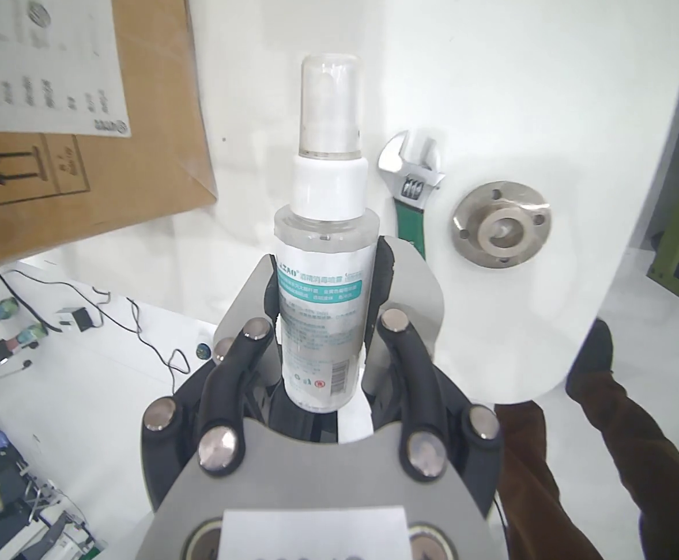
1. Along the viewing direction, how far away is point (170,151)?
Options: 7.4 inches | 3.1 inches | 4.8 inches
7.4 inches
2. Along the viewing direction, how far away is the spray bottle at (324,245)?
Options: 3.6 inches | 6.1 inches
3.6 inches
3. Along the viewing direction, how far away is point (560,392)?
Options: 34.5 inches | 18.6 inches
34.5 inches
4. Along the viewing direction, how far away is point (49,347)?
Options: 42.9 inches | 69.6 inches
69.6 inches
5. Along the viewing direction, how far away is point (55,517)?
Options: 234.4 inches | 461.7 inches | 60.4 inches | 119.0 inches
119.0 inches
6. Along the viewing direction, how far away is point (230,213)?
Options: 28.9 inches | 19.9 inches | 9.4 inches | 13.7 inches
9.4 inches
